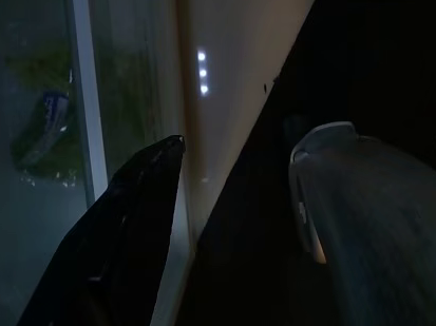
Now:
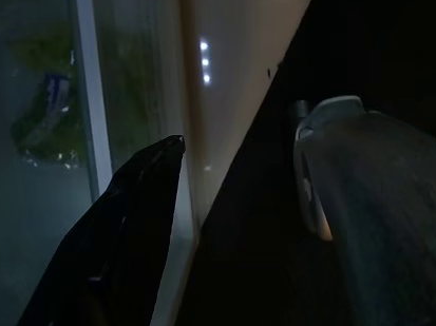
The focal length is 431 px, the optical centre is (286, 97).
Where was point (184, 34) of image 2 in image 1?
[181, 47]
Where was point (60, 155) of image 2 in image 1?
[58, 174]
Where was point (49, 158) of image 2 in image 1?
[47, 177]
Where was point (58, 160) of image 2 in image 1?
[56, 179]
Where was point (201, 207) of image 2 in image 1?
[197, 220]
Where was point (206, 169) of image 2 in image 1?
[203, 181]
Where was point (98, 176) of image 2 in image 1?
[95, 194]
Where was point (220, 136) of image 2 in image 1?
[216, 150]
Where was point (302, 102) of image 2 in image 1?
[297, 117]
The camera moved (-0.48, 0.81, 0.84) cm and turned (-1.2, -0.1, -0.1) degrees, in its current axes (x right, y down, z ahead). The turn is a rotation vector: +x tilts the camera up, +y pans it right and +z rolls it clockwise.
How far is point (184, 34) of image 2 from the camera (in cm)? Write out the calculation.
Match in image 1: (181, 47)
Lens distortion: small
With the camera's turn undone = (181, 47) rotated by (1.2, 0.1, 0.1) degrees = (182, 38)
Parallax in y = 38 − 34 = 4 px, too small to triangulate
Depth ≈ 65.3 cm
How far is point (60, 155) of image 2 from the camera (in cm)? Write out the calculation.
Match in image 1: (58, 174)
Lens distortion: small
With the camera's turn undone = (58, 174) rotated by (1.2, 0.1, 0.1) degrees = (60, 164)
Parallax in y = 164 − 155 = 9 px, too small to triangulate
Depth ≈ 45.3 cm
